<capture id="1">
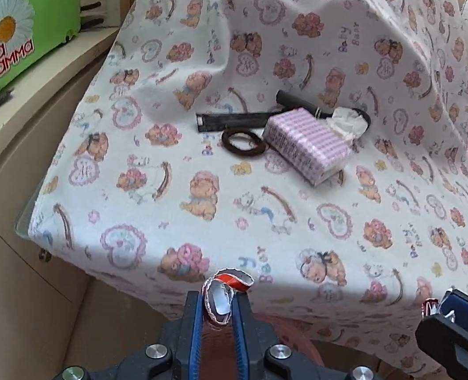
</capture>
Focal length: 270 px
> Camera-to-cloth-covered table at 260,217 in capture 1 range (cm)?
The camera is 20.4 centimeters from the cloth-covered table at 260,217 in capture 1.
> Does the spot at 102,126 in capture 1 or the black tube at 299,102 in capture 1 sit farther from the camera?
the black tube at 299,102 in capture 1
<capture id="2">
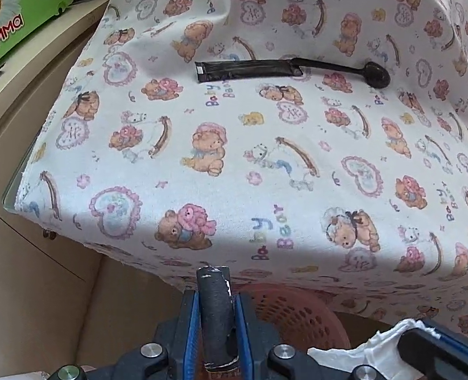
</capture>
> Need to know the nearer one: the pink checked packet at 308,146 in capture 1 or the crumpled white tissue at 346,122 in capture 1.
Closer: the pink checked packet
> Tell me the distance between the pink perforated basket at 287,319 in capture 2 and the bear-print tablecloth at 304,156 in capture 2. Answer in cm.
Around 31.2 centimeters, point to point.
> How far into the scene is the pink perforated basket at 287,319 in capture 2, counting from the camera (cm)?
About 39.3 centimeters from the camera.
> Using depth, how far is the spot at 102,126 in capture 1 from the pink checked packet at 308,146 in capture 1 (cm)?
18.0 centimeters or so.
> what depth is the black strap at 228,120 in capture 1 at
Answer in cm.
About 26.7 centimeters from the camera.
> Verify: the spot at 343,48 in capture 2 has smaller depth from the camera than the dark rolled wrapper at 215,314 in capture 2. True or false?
False
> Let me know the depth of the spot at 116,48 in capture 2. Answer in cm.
Depth: 24.2 centimeters.
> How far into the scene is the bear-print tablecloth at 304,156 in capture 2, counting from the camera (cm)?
I'd estimate 18.4 centimeters.
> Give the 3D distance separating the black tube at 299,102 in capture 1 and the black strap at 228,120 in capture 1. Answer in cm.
7.8 centimeters
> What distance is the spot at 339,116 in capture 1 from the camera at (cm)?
27.9 centimeters.
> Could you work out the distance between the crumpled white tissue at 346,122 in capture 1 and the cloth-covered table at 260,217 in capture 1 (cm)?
Close to 15.8 centimeters.
